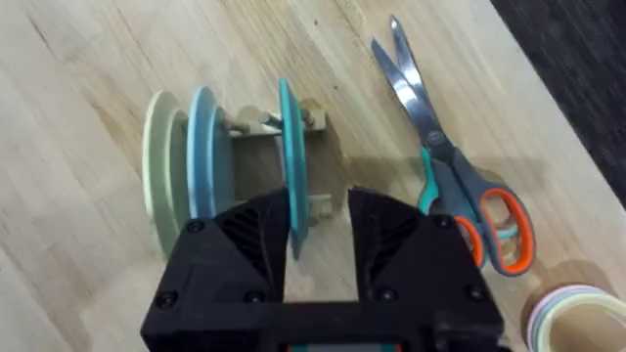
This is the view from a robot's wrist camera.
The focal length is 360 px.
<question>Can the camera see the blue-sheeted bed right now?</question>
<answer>No.</answer>
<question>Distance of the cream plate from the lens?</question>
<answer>192 mm.</answer>
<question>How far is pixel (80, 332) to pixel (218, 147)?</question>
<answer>229 mm.</answer>
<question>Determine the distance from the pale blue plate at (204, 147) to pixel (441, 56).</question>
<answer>200 mm.</answer>
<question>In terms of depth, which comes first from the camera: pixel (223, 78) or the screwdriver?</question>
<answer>I'd need a view that shows the screwdriver, and this one doesn't.</answer>
